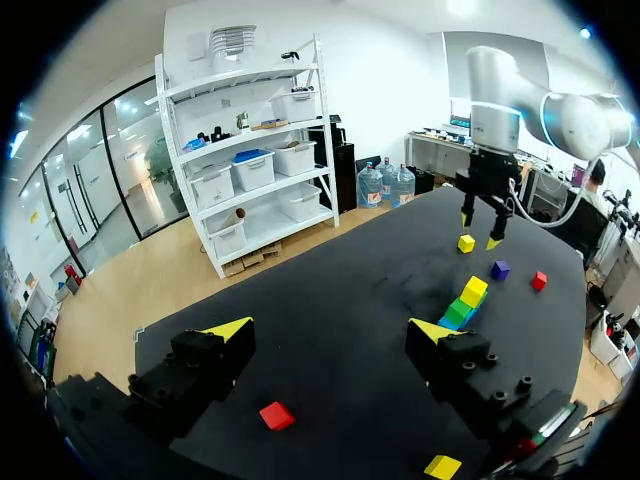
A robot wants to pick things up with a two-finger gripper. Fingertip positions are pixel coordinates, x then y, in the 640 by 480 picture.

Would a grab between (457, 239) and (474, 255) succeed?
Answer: Yes

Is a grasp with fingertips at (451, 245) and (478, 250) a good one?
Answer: Yes

